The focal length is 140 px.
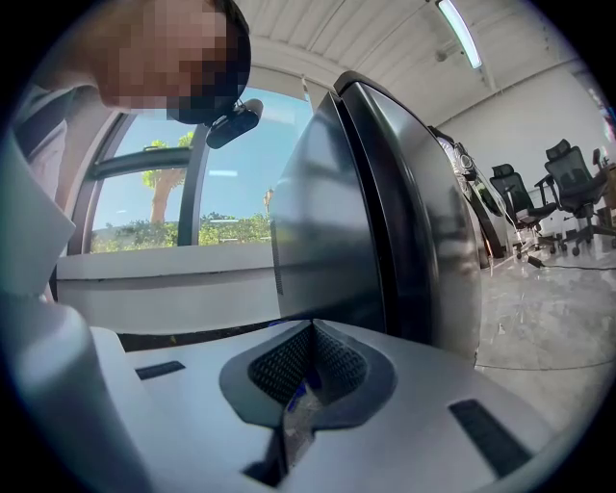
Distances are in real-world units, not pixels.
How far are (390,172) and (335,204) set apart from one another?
0.063 meters

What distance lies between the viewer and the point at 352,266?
0.132 metres

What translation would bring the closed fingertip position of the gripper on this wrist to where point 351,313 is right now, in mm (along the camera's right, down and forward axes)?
(47, 12, 30)

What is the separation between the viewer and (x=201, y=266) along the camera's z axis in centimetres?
41.9

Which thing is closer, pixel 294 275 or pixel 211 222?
pixel 294 275

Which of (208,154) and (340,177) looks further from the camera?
(208,154)

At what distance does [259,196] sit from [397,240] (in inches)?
38.29

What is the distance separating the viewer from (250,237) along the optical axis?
853 millimetres

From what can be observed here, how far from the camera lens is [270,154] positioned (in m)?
0.976

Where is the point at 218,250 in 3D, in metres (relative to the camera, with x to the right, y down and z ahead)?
(-0.315, 0.008, 0.449)

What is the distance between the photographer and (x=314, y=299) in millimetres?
207

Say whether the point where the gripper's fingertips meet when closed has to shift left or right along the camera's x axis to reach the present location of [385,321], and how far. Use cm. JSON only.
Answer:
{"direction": "right", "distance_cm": 6.5}

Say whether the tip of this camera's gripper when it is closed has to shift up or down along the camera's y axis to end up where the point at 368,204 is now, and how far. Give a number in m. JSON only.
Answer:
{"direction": "up", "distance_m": 0.089}

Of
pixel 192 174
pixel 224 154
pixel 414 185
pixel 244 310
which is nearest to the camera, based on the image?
pixel 414 185

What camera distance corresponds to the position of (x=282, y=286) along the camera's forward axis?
0.354m

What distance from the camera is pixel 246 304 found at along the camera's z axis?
490 mm

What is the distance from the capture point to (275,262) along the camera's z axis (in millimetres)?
398

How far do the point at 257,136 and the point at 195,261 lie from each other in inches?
41.72

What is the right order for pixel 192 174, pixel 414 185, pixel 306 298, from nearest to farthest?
pixel 414 185 < pixel 306 298 < pixel 192 174

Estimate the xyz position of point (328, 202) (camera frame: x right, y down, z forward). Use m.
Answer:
(0.019, -0.051, 0.157)

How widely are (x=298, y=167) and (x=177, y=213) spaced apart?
83.1cm

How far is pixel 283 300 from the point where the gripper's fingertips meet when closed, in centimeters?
27.1

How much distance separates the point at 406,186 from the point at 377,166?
0.031 m

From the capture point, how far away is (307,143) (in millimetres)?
189

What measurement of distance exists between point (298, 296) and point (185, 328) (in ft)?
1.585

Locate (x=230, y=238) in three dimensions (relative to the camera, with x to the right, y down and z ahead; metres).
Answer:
(-0.480, -0.061, 0.801)

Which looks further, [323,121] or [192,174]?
[192,174]
